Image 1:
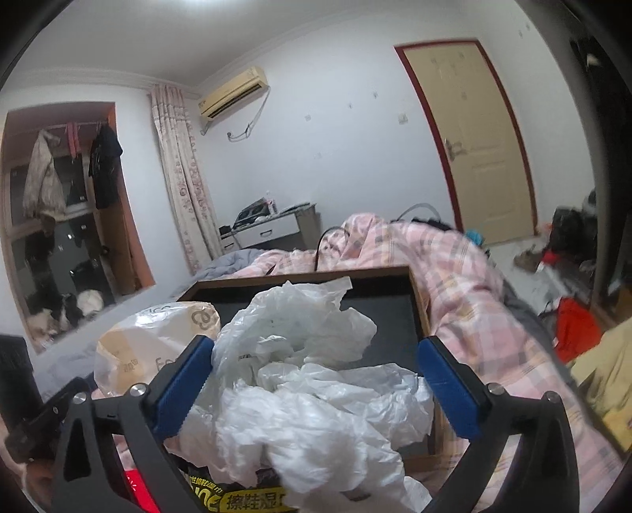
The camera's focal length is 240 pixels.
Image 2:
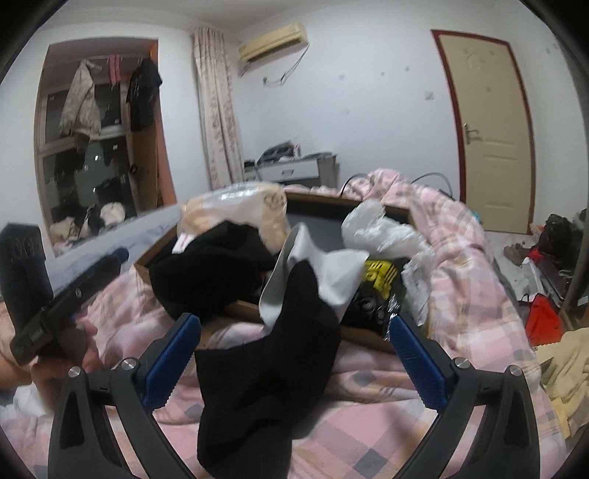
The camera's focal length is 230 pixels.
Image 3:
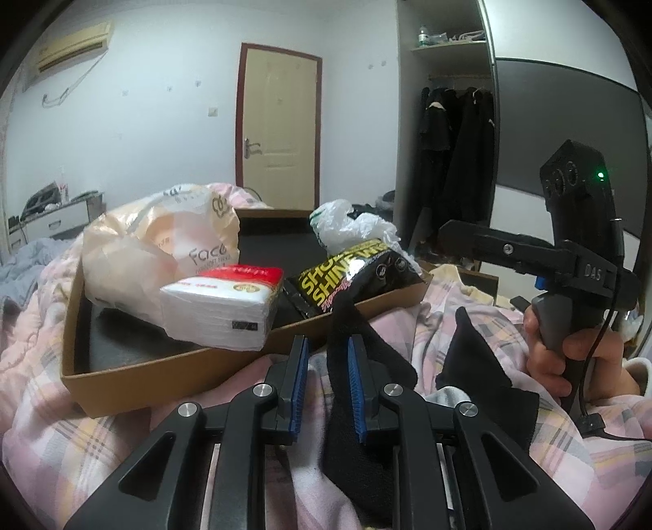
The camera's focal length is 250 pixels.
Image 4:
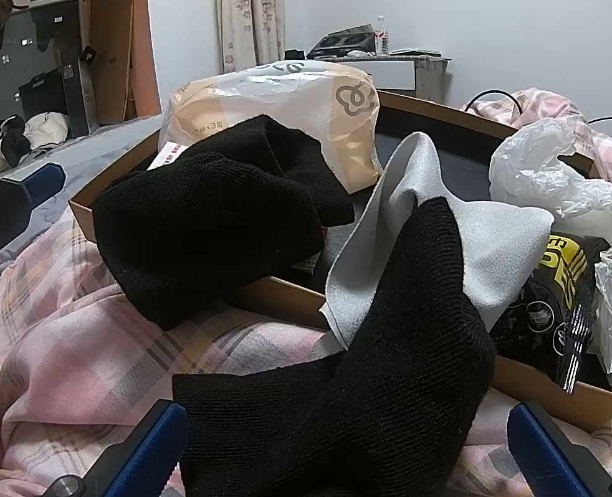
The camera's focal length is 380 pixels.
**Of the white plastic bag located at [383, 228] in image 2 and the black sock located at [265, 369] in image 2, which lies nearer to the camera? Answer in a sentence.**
The nearer to the camera, of the white plastic bag located at [383, 228] in image 2 and the black sock located at [265, 369] in image 2, is the black sock.

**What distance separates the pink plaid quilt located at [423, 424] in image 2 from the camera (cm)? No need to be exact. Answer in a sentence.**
The pink plaid quilt located at [423, 424] in image 2 sits 9 centimeters from the camera.

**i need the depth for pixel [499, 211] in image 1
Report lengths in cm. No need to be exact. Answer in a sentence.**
Measured from the camera, pixel [499, 211] in image 1 is 167 centimeters away.

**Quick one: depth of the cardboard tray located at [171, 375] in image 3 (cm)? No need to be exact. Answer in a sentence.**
The depth at the cardboard tray located at [171, 375] in image 3 is 10 centimeters.

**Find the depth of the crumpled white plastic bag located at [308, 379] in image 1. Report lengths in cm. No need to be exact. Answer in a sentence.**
The image puts the crumpled white plastic bag located at [308, 379] in image 1 at a depth of 10 centimeters.

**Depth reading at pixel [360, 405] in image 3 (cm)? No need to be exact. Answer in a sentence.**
The image puts pixel [360, 405] in image 3 at a depth of 8 centimeters.

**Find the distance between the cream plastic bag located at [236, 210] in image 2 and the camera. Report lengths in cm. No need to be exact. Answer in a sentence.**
From the lens, the cream plastic bag located at [236, 210] in image 2 is about 25 centimeters away.

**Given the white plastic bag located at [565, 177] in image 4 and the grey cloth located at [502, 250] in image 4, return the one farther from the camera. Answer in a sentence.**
Between the white plastic bag located at [565, 177] in image 4 and the grey cloth located at [502, 250] in image 4, the greater distance from the camera belongs to the white plastic bag.

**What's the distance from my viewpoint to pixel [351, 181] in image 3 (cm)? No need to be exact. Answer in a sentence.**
Pixel [351, 181] in image 3 sits 218 centimeters from the camera.

